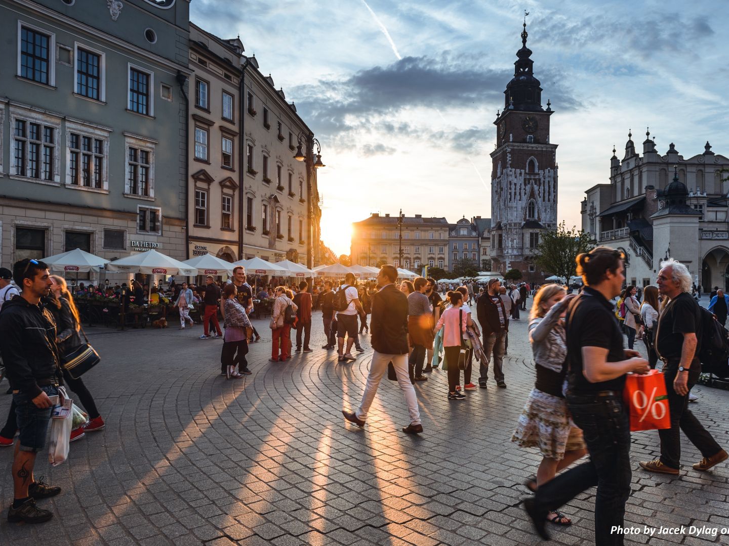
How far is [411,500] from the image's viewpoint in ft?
14.5

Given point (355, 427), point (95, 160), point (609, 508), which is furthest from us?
point (95, 160)

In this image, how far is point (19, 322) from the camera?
13.7ft

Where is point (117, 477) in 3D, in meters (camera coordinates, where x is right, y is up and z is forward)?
(-2.26, -1.88, 4.88)

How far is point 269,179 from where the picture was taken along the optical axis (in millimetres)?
38760

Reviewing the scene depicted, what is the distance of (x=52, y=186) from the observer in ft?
74.1

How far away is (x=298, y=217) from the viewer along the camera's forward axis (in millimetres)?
47071

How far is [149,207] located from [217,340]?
1376 cm

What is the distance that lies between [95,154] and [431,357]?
20.1m

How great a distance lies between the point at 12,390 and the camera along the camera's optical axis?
4178mm

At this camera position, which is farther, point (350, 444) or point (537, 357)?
point (350, 444)

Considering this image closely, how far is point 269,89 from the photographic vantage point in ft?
125

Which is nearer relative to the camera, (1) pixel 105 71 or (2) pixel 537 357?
(2) pixel 537 357

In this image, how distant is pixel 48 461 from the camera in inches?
210

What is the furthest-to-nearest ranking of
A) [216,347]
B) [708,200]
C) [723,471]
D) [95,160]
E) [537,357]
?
[708,200]
[95,160]
[216,347]
[723,471]
[537,357]

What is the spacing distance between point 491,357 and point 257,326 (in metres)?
10.8

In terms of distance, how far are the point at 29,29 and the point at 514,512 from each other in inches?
1010

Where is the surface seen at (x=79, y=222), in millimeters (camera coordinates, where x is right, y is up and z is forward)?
(-12525, 2236, 23457)

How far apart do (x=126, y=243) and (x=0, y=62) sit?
28.3 feet

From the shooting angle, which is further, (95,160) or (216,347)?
(95,160)

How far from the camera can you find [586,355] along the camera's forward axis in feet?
10.3

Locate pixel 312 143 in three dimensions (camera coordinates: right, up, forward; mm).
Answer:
(-5225, 12996, 52615)

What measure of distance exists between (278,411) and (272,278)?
98.8 feet
